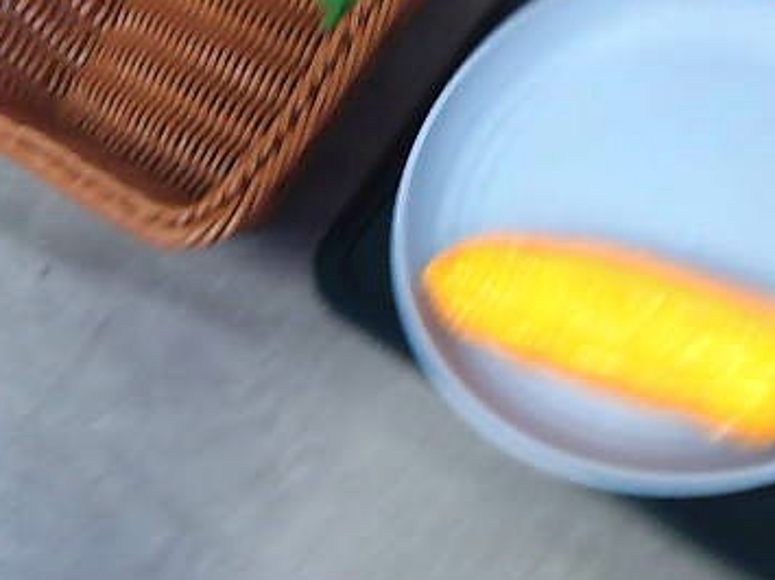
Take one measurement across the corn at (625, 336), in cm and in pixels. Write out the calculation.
True size ≈ 4.6 cm
Edges: (607, 388), (654, 255)
Size in the image = √((654 - 607)² + (388 - 255)²) = 141 px
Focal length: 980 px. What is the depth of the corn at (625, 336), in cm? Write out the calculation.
Distance from the camera = focal length · true size / size in the image = 980 · 4.6 / 141 = 32.0 cm
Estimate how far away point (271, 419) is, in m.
0.389
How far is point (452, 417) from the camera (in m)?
0.366
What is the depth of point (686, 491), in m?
0.315
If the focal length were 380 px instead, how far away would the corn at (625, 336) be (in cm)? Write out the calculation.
Distance from the camera = focal length · true size / size in the image = 380 · 4.6 / 141 = 12.4 cm
